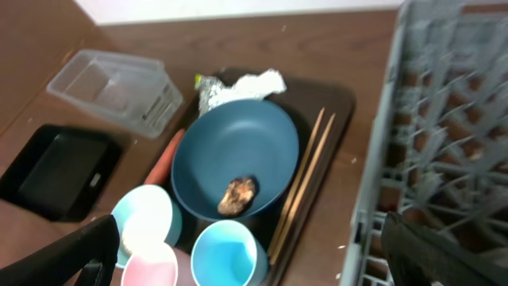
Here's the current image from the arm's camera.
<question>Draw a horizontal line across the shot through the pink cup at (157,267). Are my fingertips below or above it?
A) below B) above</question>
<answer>B</answer>
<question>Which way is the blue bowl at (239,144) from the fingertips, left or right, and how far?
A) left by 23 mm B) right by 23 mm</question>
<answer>A</answer>
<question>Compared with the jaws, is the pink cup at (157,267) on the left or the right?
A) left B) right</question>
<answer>A</answer>
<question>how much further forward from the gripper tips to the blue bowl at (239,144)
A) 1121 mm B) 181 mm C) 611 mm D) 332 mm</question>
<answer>D</answer>
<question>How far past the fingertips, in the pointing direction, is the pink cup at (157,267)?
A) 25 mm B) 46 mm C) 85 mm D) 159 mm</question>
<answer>D</answer>
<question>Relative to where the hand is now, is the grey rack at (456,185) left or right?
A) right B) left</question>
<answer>A</answer>
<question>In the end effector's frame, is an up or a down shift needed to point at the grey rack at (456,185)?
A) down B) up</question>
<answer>A</answer>
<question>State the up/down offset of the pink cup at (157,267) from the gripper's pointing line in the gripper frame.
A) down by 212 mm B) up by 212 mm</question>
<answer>A</answer>
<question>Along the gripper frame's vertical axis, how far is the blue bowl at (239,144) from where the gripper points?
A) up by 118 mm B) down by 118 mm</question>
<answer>B</answer>
